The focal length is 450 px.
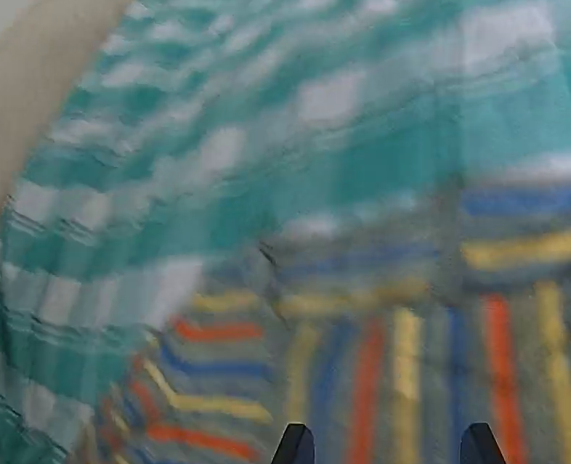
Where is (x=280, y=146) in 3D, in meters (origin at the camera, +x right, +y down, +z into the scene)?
(-0.007, -0.081, 0.422)

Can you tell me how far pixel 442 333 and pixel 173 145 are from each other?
546 millimetres

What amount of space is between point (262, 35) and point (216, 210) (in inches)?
15.17

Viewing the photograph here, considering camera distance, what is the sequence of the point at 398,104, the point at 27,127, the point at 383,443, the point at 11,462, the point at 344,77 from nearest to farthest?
the point at 383,443 → the point at 398,104 → the point at 344,77 → the point at 11,462 → the point at 27,127

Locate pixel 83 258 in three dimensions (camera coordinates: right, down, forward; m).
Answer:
(-0.328, 0.029, 0.675)

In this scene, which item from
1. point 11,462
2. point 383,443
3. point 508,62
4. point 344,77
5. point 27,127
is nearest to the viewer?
point 383,443

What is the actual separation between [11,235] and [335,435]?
2.386ft

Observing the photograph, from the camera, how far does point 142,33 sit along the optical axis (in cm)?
104.0

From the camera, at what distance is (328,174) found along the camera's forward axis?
339 millimetres

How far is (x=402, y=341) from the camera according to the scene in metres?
0.218

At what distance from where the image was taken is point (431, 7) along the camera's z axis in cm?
37.5

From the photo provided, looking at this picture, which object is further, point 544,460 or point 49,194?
point 49,194

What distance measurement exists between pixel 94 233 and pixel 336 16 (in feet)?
1.601

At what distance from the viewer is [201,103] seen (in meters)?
0.677

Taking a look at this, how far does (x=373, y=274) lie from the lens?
0.257 meters

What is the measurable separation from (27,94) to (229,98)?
0.707 meters

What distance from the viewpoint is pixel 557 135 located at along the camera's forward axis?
8.03 inches

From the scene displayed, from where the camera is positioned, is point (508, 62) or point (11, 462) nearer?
point (508, 62)

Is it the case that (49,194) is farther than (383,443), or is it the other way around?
(49,194)

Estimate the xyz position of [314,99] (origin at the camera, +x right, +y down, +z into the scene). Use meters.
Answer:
(0.023, -0.128, 0.422)

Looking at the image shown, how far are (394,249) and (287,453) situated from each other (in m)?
0.177

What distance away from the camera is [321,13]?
573 mm

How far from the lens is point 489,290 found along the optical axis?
7.67 inches
